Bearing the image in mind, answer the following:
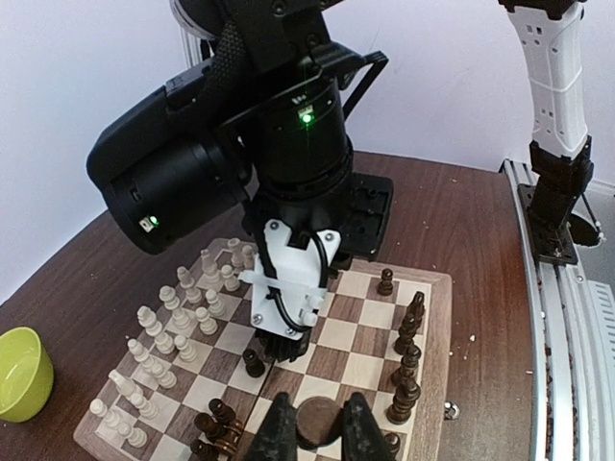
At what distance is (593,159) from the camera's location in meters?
0.487

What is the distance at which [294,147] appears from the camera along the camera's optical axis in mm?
151

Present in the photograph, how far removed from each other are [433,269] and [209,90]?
0.321 meters

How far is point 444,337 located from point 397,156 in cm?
43.0

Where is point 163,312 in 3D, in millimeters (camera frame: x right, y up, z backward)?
(-159, -76, -307)

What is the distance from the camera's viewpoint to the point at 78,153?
18.94 inches

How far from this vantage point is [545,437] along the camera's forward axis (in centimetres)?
19.2

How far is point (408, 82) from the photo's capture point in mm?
569

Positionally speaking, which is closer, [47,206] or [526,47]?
[526,47]

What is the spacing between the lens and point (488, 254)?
37.4cm

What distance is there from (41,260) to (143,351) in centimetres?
41.1

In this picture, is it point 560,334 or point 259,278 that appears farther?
point 560,334

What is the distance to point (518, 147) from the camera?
0.561 m

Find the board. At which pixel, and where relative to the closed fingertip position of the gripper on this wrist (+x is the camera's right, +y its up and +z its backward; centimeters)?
(370, 336), offset (4.6, -3.2, -17.9)

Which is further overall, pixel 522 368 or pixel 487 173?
pixel 487 173

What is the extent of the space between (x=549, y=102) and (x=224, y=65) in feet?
1.071

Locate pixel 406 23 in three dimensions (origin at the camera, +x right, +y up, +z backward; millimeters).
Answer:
(169, 403, -497)

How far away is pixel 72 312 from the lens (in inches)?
13.31
